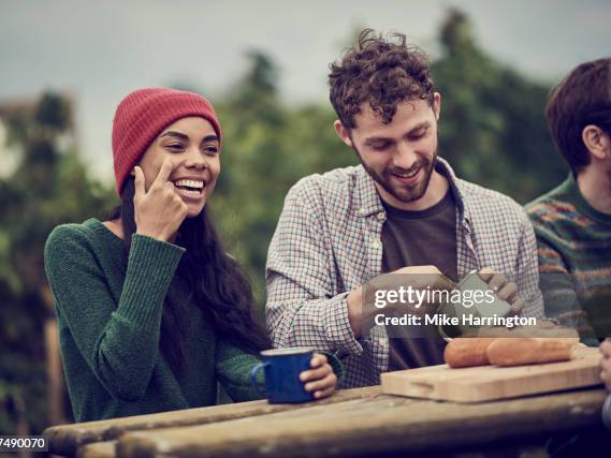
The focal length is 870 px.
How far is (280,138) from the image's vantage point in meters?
7.85

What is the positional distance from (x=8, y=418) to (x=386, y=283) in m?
3.32

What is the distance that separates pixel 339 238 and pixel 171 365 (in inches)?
34.1

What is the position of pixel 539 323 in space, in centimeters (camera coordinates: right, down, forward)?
(77, 31, 287)

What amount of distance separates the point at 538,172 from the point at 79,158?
545cm

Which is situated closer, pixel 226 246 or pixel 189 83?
pixel 226 246

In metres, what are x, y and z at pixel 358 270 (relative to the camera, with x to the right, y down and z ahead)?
(0.20, 0.16, 3.23)

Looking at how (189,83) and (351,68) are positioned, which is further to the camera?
(189,83)

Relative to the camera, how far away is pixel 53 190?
5.90 metres

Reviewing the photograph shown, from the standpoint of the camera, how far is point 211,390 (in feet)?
9.43

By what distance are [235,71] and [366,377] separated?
18.6 feet

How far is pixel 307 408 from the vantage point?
2.28 metres

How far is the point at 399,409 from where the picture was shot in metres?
2.09

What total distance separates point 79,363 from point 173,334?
0.99ft

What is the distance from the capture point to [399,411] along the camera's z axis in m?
2.03

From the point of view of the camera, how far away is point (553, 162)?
9727 millimetres

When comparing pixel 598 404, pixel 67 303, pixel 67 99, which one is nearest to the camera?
pixel 598 404

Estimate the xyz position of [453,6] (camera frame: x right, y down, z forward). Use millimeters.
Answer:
(1334, -2002, 7856)

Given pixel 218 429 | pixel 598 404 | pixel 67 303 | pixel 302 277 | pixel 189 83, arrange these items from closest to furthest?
1. pixel 218 429
2. pixel 598 404
3. pixel 67 303
4. pixel 302 277
5. pixel 189 83

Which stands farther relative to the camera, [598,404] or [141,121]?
[141,121]

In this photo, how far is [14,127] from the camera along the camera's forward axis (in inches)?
244

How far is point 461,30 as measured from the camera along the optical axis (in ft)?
25.4

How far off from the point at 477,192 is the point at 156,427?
6.02ft
